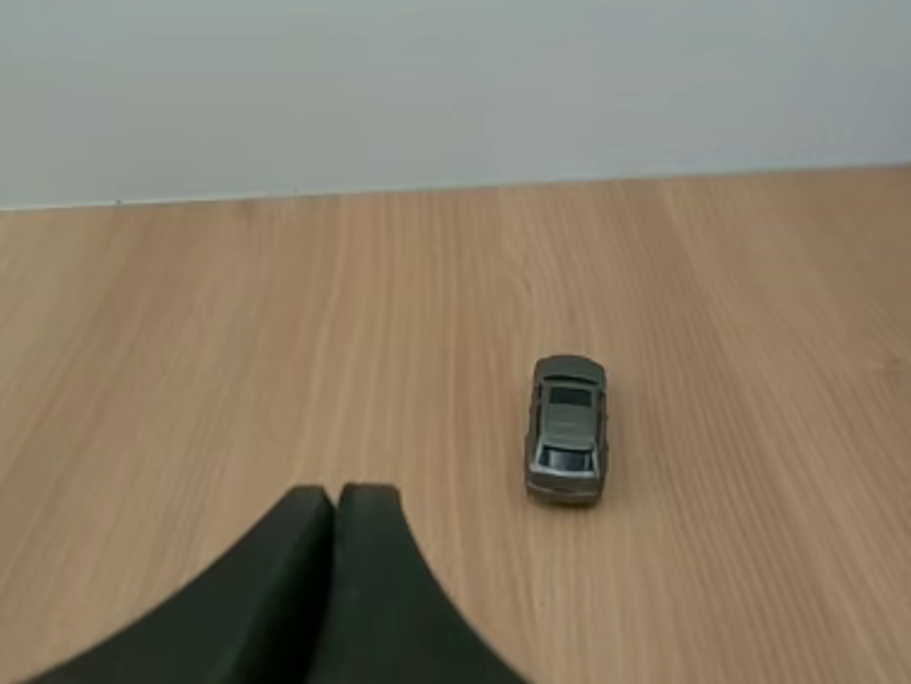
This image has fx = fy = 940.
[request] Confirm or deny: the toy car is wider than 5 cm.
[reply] Nope.
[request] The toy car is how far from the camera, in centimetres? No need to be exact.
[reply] I'd say 29 cm.
